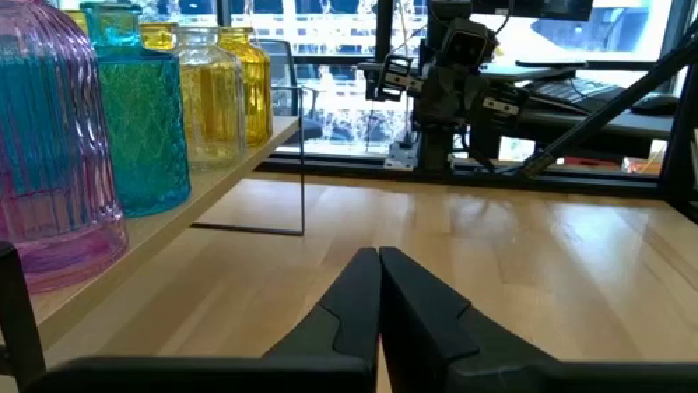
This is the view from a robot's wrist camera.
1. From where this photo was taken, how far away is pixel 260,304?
It's about 0.416 m away.
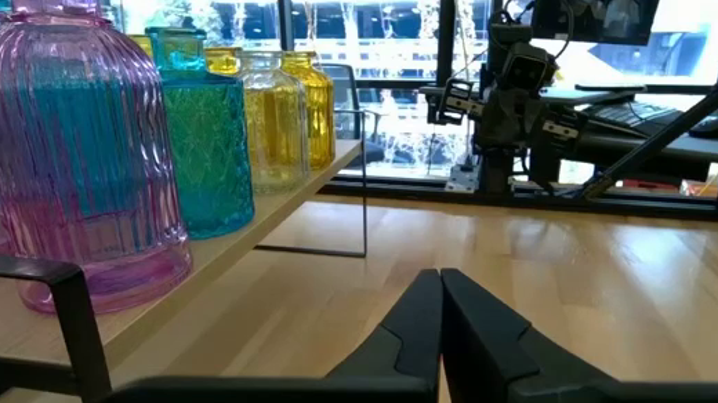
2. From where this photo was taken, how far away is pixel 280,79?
It's about 0.360 m away.
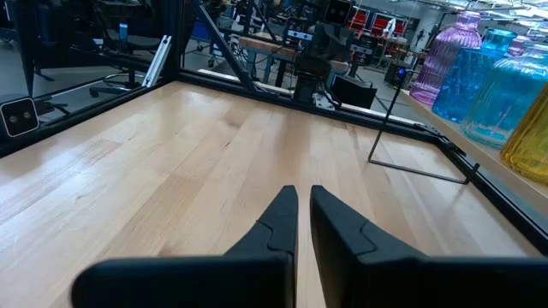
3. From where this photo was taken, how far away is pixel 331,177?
It's about 0.458 m away.
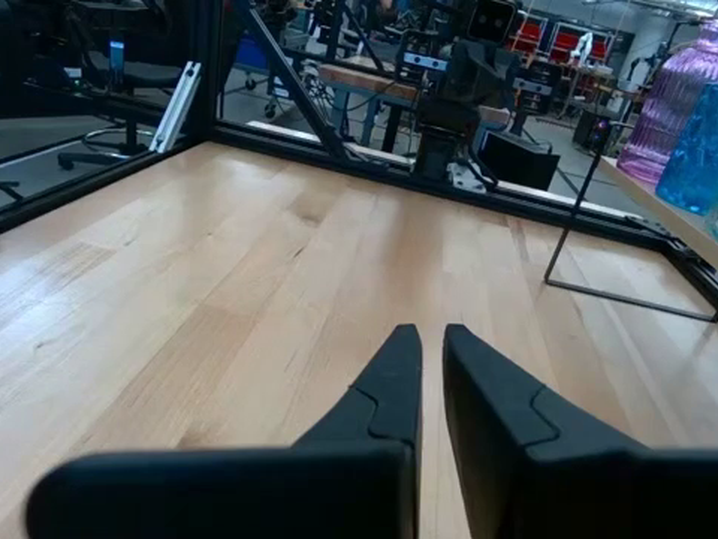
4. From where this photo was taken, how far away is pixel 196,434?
It's about 0.269 m away.
